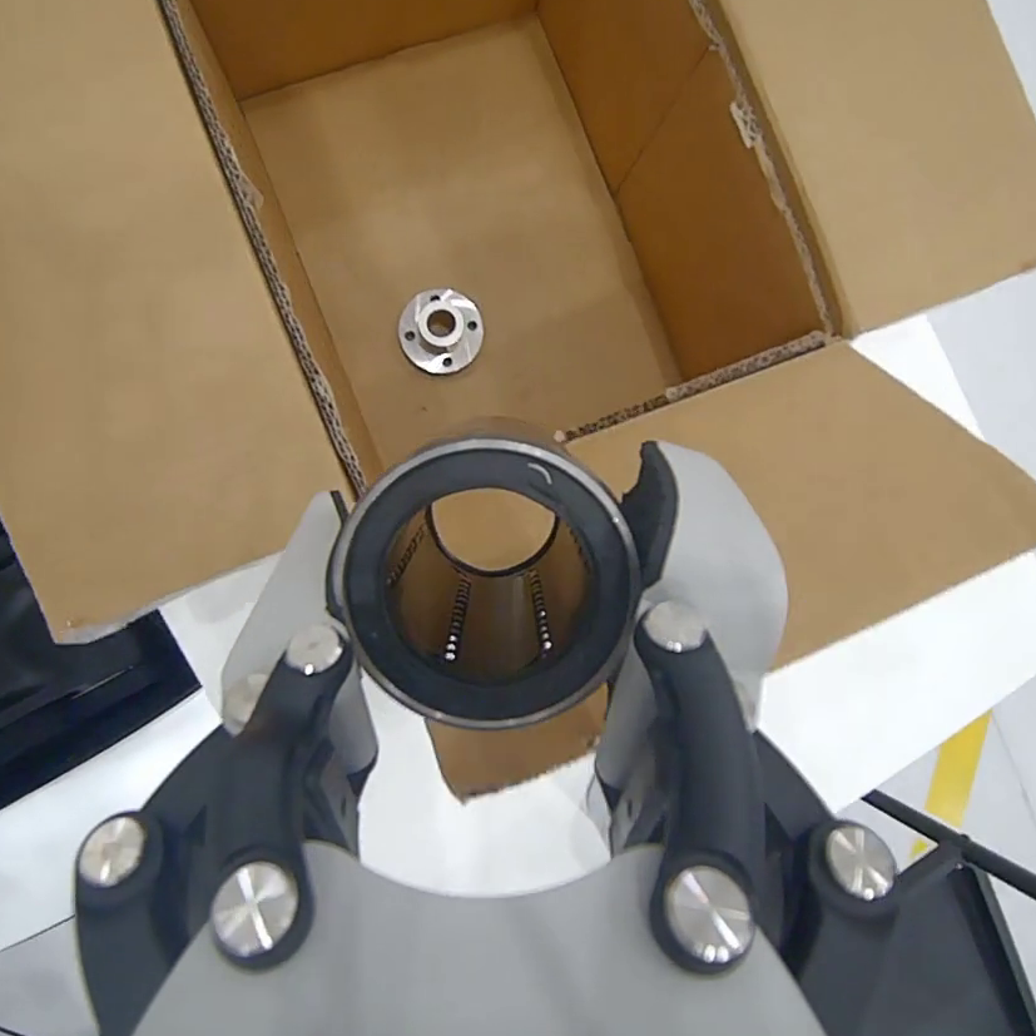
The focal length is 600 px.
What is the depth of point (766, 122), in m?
0.261
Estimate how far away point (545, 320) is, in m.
0.408
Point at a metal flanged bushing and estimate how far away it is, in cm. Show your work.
Location: (440, 327)
Endpoints: (398, 331), (484, 331)
Apparent span = 484 - 398 = 86 px
Physical span ≈ 5.6 cm
Depth = focal length * physical span / apparent span = 600 * 5.6 / 86 = 39.1 cm
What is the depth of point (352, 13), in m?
0.347
